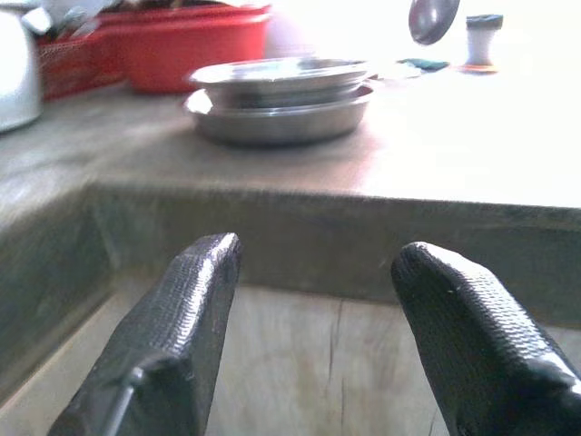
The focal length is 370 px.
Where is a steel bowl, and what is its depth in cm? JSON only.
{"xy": [283, 82], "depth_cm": 24.3}
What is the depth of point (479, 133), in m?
0.291
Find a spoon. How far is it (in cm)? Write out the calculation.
Pixel: (430, 18)
Edges: (408, 22), (451, 22)
Apparent size = 451 - 408 = 43 px
True size ≈ 7.0 cm
Distance = focal length × true size / apparent size = 370 × 7.0 / 43 = 60.2 cm
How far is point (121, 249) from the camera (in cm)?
26.9
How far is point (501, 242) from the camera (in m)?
0.191
